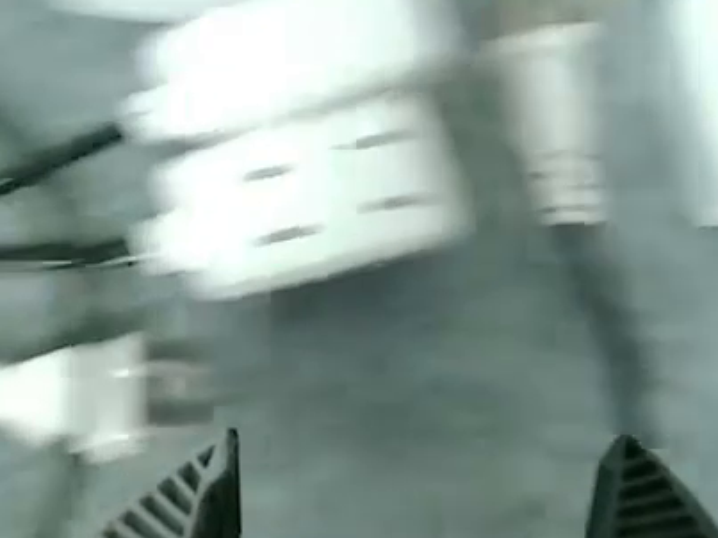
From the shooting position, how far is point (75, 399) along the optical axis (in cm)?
14.3

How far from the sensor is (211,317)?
148 millimetres

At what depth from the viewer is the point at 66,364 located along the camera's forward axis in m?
0.141

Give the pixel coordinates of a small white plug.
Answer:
(52, 399)

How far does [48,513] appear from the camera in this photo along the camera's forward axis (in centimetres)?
14.5
